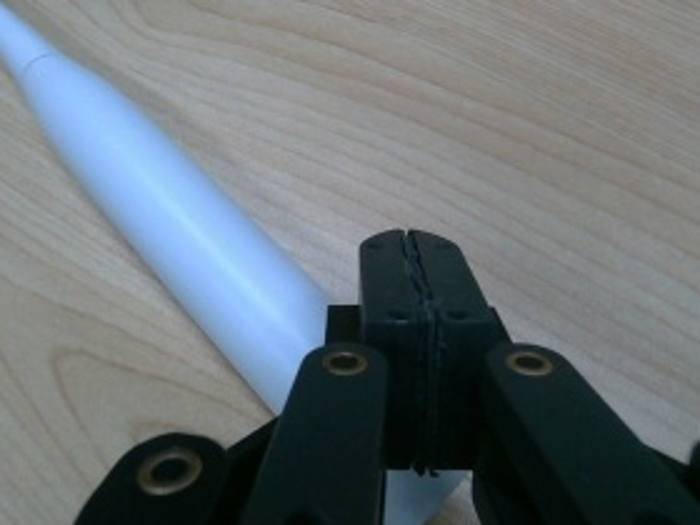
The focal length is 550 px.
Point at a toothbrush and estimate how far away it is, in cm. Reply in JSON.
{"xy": [168, 223], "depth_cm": 13.2}
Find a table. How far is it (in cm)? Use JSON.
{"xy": [641, 128], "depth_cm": 15.1}
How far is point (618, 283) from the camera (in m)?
0.13
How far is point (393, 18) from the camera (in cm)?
17.2
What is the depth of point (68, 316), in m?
0.14
